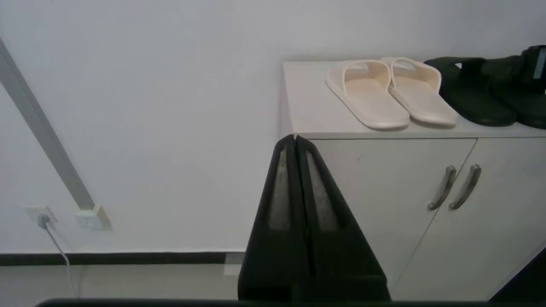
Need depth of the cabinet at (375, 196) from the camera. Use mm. 358
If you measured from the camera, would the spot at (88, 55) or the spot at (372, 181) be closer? spot at (372, 181)
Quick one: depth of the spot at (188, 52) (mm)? 465
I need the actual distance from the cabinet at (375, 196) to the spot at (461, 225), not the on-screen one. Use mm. 166
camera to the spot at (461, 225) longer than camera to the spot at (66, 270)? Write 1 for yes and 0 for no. 0
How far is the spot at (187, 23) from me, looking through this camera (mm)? 440
